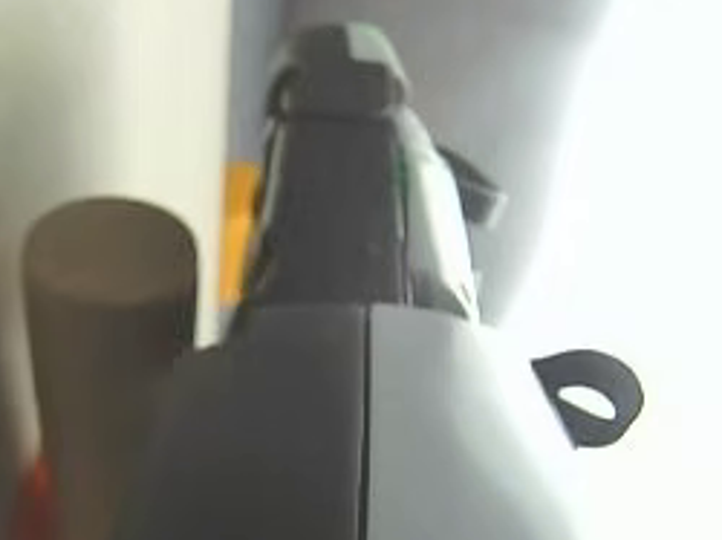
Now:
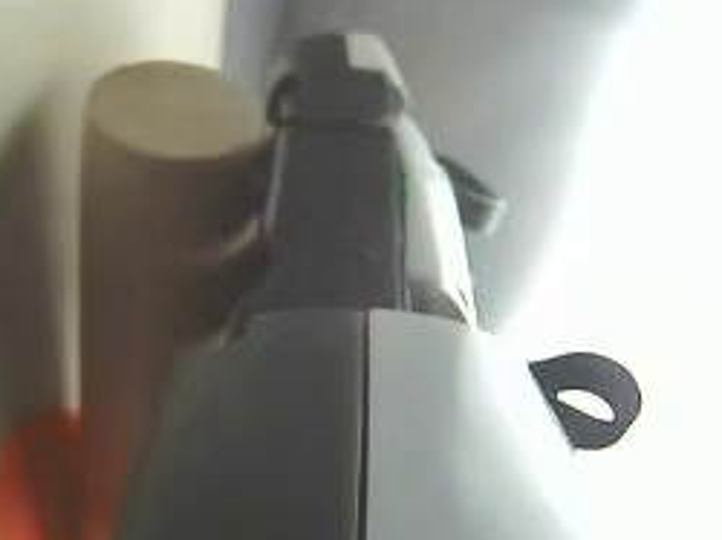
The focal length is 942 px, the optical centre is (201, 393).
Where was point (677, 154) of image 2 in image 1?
[648, 161]
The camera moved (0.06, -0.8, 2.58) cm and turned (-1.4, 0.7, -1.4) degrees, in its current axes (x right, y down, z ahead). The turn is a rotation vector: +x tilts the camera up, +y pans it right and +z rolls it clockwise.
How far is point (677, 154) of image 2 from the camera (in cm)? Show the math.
In image 1: (648, 161)
Lens distortion: small
Corrected for the turn = (648, 161) rotated by (1.4, -0.7, 1.4) degrees = (642, 149)
Parallax in x = 642 - 677 = -35 px
Pixels from centre = 642 - 201 = 441 px
Depth = (focal length * move right - pixels from centre * move ahead) / parallax = (942 * 0.06 - 441 * 2.58) / (-35) = (56.52 - 1137.78) / (-35) = -1081.26 / (-35) = 30.9 cm
